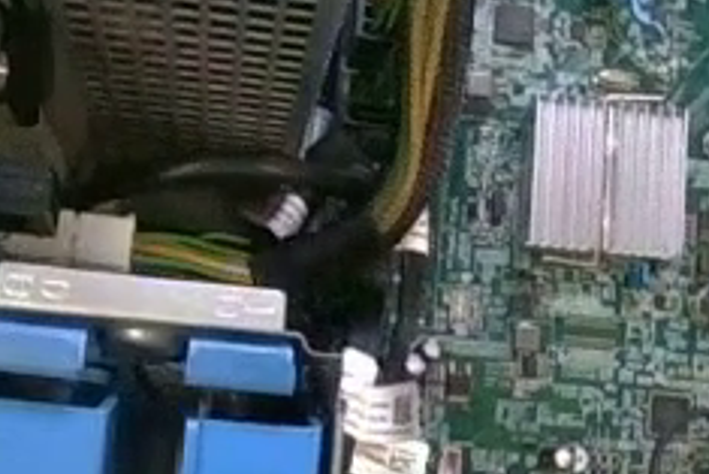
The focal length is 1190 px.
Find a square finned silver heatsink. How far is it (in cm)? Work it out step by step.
Location: (604, 182)
Edge pixels: (529, 178), (686, 178)
Size in pixels = 686 - 529 = 157 px
True size: about 4.4 cm
Distance from the camera = focal length * true size / size in pixels = 1190 * 4.4 / 157 = 33.4 cm
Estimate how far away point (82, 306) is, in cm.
17.9
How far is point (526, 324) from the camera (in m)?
0.323
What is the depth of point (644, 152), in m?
0.324
